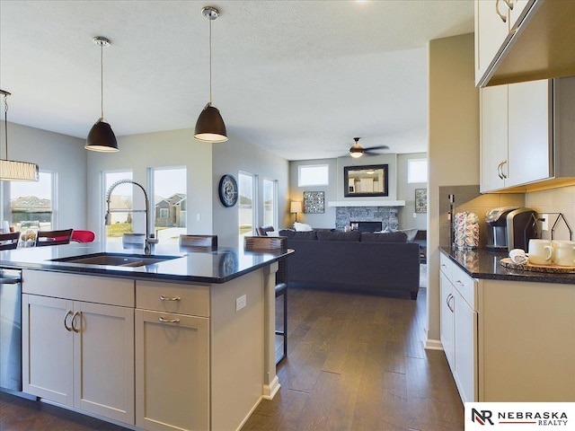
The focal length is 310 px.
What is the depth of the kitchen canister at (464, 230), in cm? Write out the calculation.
Endpoints: (466, 211), (466, 248)
Actual span ≈ 30.5 cm
Apparent span = 248 - 211 = 37 px
Depth = focal length · actual span / apparent span = 310 · 30.5 / 37 = 255.5 cm
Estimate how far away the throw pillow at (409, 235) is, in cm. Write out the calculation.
Endpoints: (397, 231), (418, 231)
Actual span ≈ 40.8 cm
Apparent span = 418 - 397 = 21 px
Depth = focal length · actual span / apparent span = 310 · 40.8 / 21 = 602.3 cm
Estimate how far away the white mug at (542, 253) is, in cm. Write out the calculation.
Endpoints: (540, 239), (540, 265)
Actual span ≈ 13.6 cm
Apparent span = 265 - 239 = 26 px
Depth = focal length · actual span / apparent span = 310 · 13.6 / 26 = 162.2 cm
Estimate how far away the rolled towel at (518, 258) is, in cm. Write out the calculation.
Endpoints: (509, 257), (528, 257)
Actual span ≈ 10.1 cm
Apparent span = 528 - 509 = 19 px
Depth = focal length · actual span / apparent span = 310 · 10.1 / 19 = 164.8 cm
